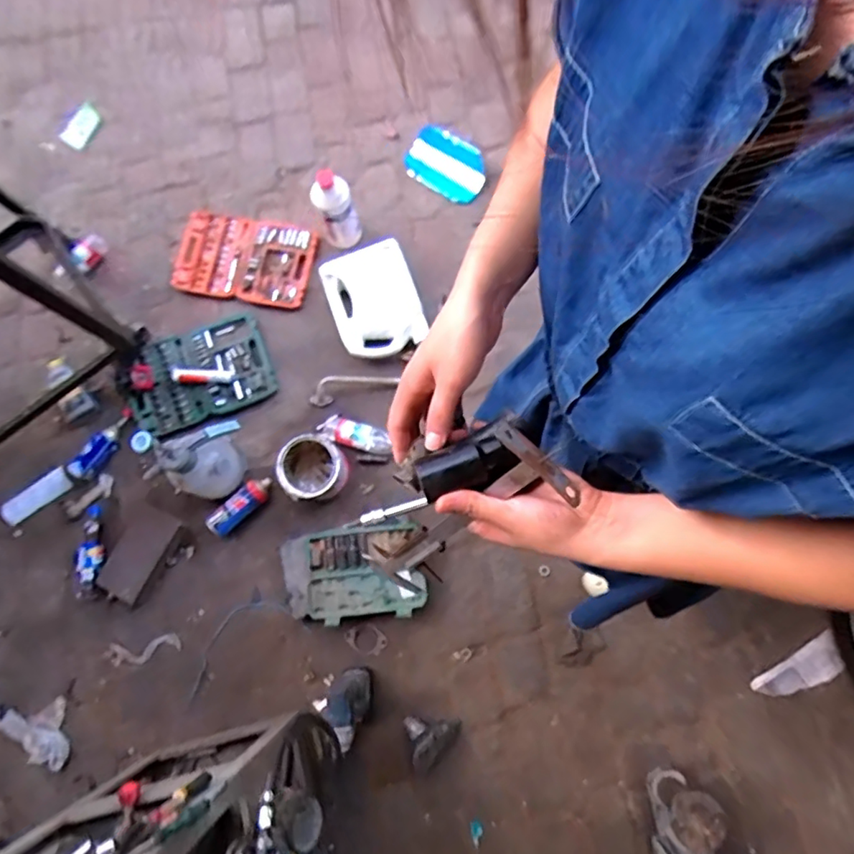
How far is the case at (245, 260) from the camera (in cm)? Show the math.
Opposite edges: (178, 246), (312, 269)
Physical span ≈ 38.4 cm
Span in pixels = sqrt((312 - 178)^2 + (269 - 246)^2) = 136 px
Focal length ≈ 570 px
Depth = focal length * physical span / span in pixels = 570 * 38.4 / 136 = 160.9 cm
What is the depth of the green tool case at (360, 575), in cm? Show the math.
Opposite edges: (308, 585), (428, 586)
Physical span ≈ 29.1 cm
Span in pixels = sqrt((428 - 308)^2 + (586 - 585)^2) = 120 px
Depth = focal length * physical span / span in pixels = 570 * 29.1 / 120 = 138.2 cm
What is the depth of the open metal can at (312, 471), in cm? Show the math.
Opposite edges: (274, 468), (349, 468)
Physical span ≈ 18.8 cm
Span in pixels = 349 - 274 = 75 px
Depth = focal length * physical span / span in pixels = 570 * 18.8 / 75 = 142.9 cm
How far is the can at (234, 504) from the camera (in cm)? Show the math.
Opposite edges: (211, 532), (271, 479)
Physical span ≈ 20.7 cm
Span in pixels = sqrt((271 - 211)^2 + (532 - 479)^2) = 80 px
Depth = focal length * physical span / span in pixels = 570 * 20.7 / 80 = 147.5 cm
